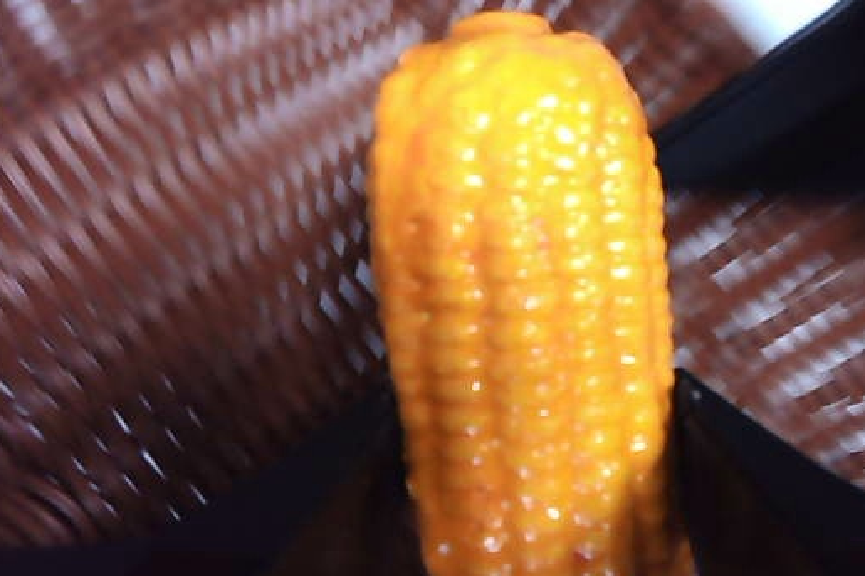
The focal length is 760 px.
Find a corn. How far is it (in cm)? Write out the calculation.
Position in the image: (524, 326)
Endpoints: (387, 343), (670, 321)
Size in pixels = sqrt((670 - 387)**2 + (343 - 321)**2) = 284 px
Real size ~ 4.3 cm
Depth = focal length * real size / size in pixels = 760 * 4.3 / 284 = 11.5 cm
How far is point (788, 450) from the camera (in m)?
0.099
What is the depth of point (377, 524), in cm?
10.8
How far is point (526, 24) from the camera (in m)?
0.125
